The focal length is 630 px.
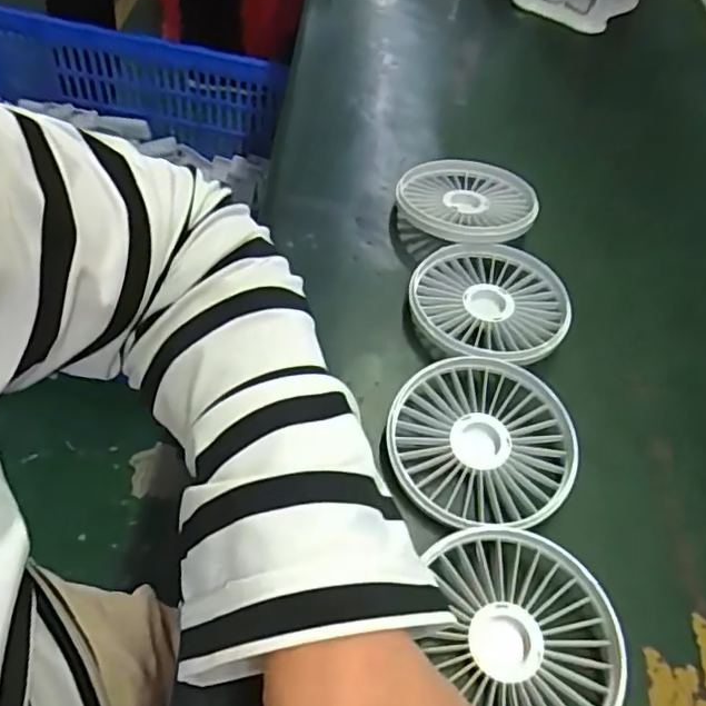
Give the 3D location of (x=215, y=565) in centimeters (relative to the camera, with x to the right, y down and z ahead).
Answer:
(-4.6, 7.1, 21.3)

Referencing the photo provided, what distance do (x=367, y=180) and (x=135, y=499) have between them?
751 millimetres

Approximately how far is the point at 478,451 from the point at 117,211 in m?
0.19

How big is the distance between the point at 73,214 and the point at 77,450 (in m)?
0.92

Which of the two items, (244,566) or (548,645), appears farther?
(548,645)

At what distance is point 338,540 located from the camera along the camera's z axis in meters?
0.20

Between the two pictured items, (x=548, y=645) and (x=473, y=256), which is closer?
(x=548, y=645)

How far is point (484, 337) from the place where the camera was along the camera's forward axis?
0.36 m

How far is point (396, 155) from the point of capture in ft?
1.46

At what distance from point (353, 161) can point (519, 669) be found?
35.3 centimetres

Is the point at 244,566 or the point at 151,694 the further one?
the point at 151,694

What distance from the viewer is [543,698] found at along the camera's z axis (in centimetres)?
24.2

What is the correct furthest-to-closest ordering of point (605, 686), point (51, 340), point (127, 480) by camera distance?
point (127, 480) → point (605, 686) → point (51, 340)

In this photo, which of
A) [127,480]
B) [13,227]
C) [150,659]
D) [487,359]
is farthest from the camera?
[127,480]

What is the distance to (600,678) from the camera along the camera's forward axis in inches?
9.73

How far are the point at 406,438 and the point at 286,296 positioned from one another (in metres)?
0.09

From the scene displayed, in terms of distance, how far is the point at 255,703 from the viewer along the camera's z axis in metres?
0.24

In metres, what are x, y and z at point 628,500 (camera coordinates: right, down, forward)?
(0.130, 0.070, 0.299)

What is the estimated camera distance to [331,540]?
0.20 metres

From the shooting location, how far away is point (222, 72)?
1.13 m

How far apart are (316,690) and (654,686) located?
0.527 feet

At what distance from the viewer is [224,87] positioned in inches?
46.17

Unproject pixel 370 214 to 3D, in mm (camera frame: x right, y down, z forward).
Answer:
(12, -91, 417)
